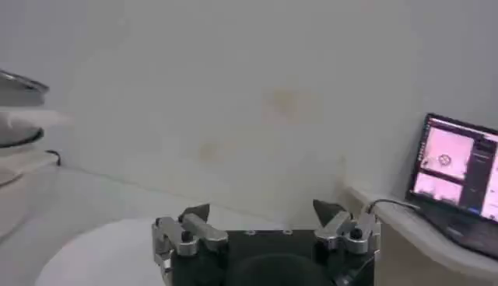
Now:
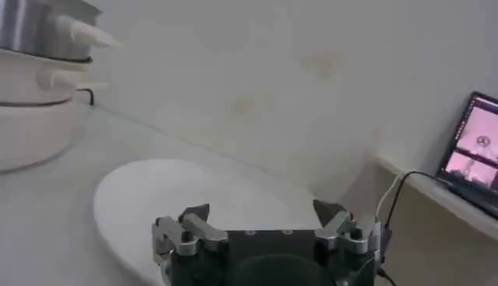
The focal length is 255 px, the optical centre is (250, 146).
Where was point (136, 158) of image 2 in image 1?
[99, 221]
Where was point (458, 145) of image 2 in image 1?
[422, 166]
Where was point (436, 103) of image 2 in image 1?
[396, 127]
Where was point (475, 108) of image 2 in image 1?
[432, 129]
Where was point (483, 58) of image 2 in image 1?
[430, 82]
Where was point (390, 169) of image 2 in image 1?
[358, 197]
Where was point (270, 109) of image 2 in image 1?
[236, 150]
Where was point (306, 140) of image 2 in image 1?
[276, 176]
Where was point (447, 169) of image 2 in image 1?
[415, 191]
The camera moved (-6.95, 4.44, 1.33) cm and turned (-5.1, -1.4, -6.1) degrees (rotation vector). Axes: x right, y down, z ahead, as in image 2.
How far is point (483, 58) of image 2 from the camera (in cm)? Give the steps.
Same point in image 1: (430, 82)
Lens distortion: small
Without the rotation = (430, 82) rotated by (5.1, 1.4, 6.1) degrees = (451, 77)
Parallax in x = 451 − 483 = -32 px
Pixels from centre = 451 − 250 = 201 px
Depth = (focal length × move right − pixels from centre × move ahead) ÷ parallax = (255 × (-6.95) − 201 × 1.33) ÷ (-32) = (-1772.25 − 267.33) ÷ (-32) = -2039.58 ÷ (-32) = 63.7 cm
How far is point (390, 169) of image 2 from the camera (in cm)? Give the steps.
Same point in image 1: (358, 197)
Lens distortion: small
Without the rotation = (358, 197) rotated by (5.1, 1.4, 6.1) degrees = (359, 186)
Parallax in x = 359 − 390 = -31 px
Pixels from centre = 359 − 250 = 109 px
Depth = (focal length × move right − pixels from centre × move ahead) ÷ parallax = (255 × (-6.95) − 109 × 1.33) ÷ (-31) = (-1772.25 − 144.97) ÷ (-31) = -1917.22 ÷ (-31) = 61.8 cm
